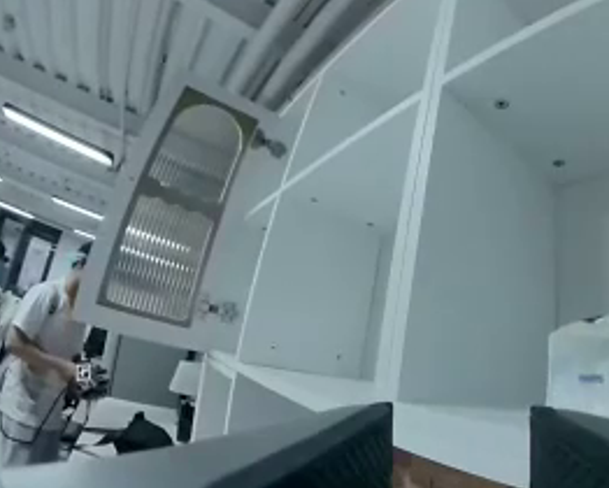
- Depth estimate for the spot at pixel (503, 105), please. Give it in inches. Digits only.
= 11.8
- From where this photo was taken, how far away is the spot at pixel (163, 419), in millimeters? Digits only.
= 2106
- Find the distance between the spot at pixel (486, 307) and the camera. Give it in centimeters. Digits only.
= 28.8
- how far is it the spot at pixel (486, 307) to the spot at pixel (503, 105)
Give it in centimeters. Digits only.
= 20.7
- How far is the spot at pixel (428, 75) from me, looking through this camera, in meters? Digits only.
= 0.342
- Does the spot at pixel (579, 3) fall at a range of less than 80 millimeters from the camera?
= No
